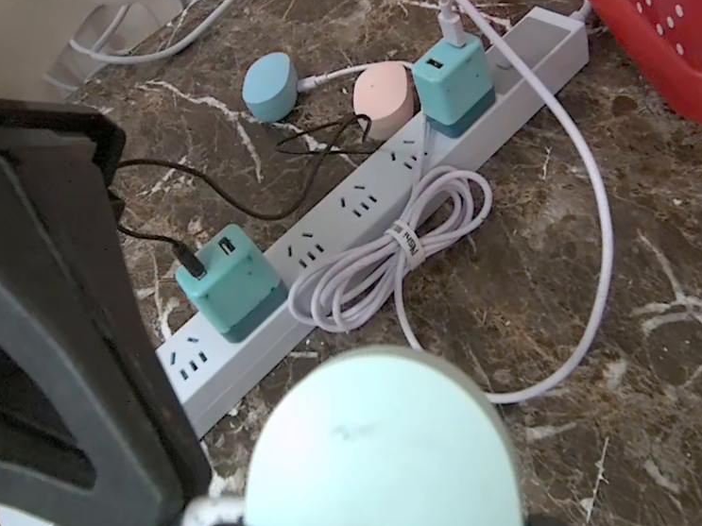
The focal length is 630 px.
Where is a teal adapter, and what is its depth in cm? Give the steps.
Location: (241, 290)
Opposite edges: (201, 247), (263, 319)
Span in pixels = √((263 - 201)² + (319 - 247)²) = 95 px
Physical span ≈ 4.9 cm
Depth = focal length × physical span / span in pixels = 630 × 4.9 / 95 = 32.5 cm
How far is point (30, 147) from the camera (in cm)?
14.3
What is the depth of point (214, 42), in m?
0.627
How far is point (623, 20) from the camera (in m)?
0.402
